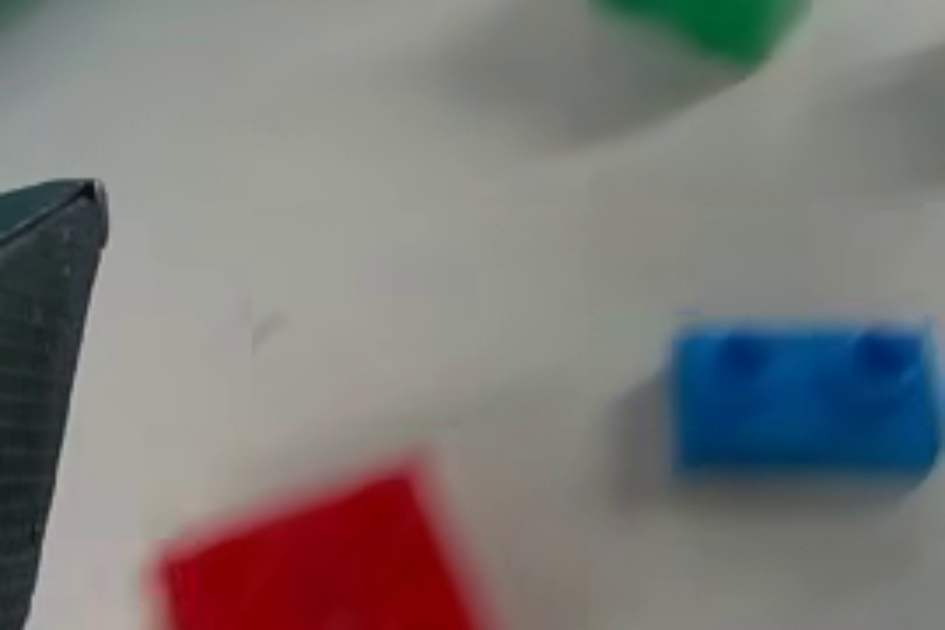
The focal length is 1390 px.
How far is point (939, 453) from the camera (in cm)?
15.9
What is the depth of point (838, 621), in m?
0.146
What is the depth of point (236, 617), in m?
0.141
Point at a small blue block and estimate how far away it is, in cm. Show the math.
Pixel: (768, 400)
Edges: (673, 400), (943, 400)
Span in pixels = 943 - 673 = 270 px
Real span ~ 3.1 cm
Depth = focal length * real span / span in pixels = 1390 * 3.1 / 270 = 16.0 cm
